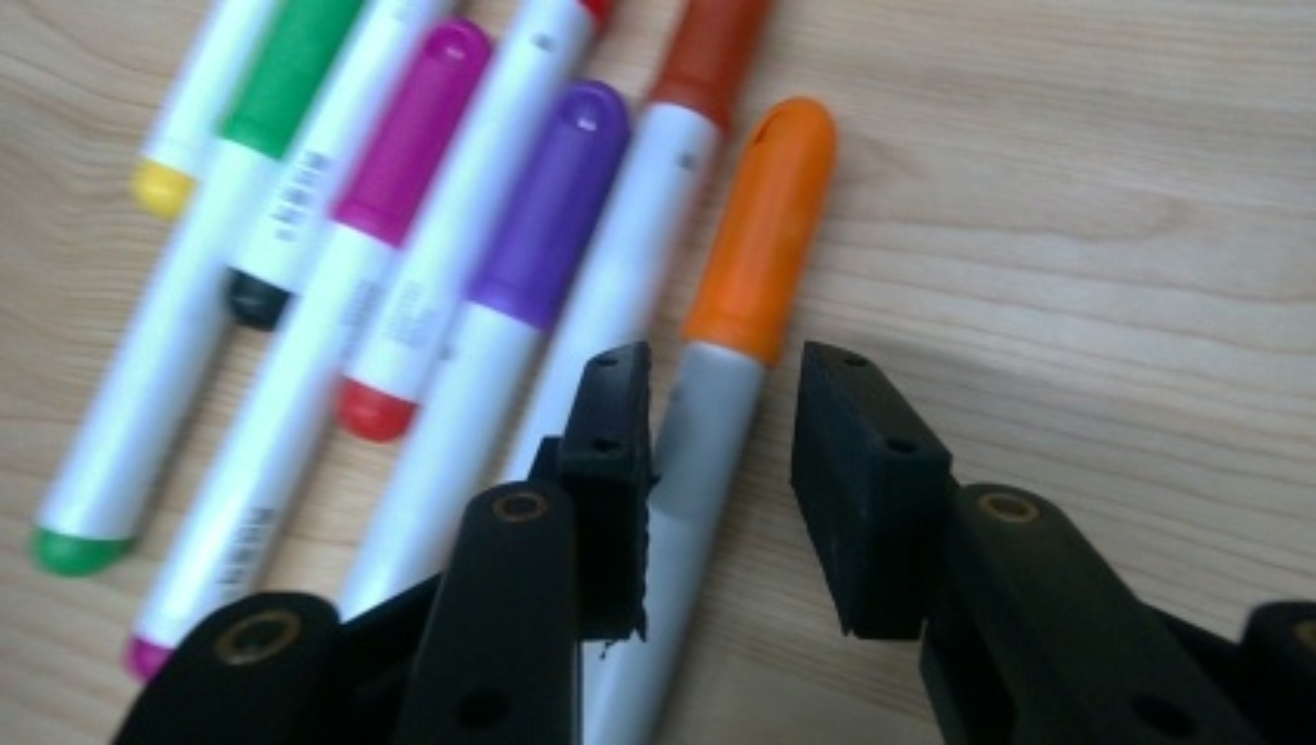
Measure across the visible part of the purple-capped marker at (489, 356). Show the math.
Actual size ≈ 1.5 cm
Edge pixels: (450, 340), (527, 372)
Size in the image = √((527 - 450)² + (372 - 340)²) = 83 px
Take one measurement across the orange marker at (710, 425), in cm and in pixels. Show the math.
Actual size ≈ 1.3 cm
Edge pixels: (670, 412), (743, 436)
Size in the image = √((743 - 670)² + (436 - 412)²) = 77 px
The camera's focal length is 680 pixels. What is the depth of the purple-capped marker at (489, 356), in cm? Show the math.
Depth = focal length × actual size / size in the image = 680 × 1.5 / 83 = 12.3 cm
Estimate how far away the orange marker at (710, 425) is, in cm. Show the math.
Depth = focal length × actual size / size in the image = 680 × 1.3 / 77 = 11.5 cm
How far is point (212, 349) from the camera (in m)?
0.134
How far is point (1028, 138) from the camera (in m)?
0.122
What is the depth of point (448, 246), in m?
0.121
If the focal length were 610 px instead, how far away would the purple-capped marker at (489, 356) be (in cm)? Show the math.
Depth = focal length × actual size / size in the image = 610 × 1.5 / 83 = 11.0 cm
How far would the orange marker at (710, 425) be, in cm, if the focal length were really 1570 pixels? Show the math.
Depth = focal length × actual size / size in the image = 1570 × 1.3 / 77 = 26.5 cm
